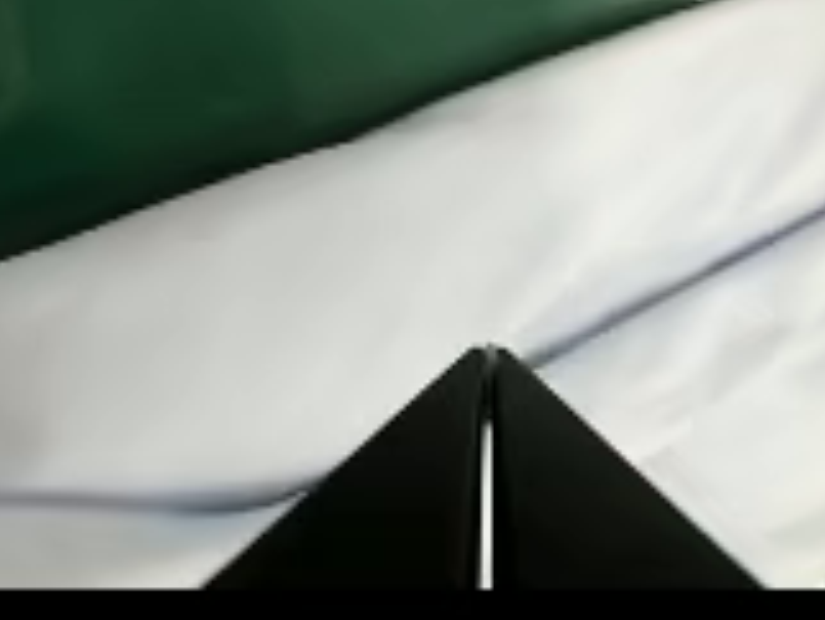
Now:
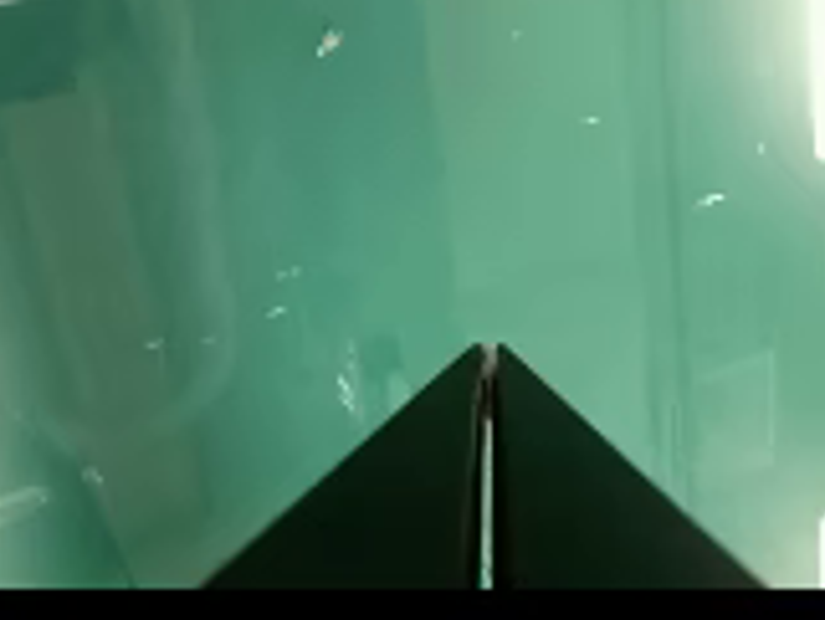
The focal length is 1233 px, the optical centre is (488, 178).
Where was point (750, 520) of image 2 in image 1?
out of view
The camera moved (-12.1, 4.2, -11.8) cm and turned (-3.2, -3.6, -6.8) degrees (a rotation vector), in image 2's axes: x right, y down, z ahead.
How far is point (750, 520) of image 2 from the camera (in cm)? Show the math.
Same point in image 1: out of view, so can't triangulate
Estimated depth ≈ 43.1 cm
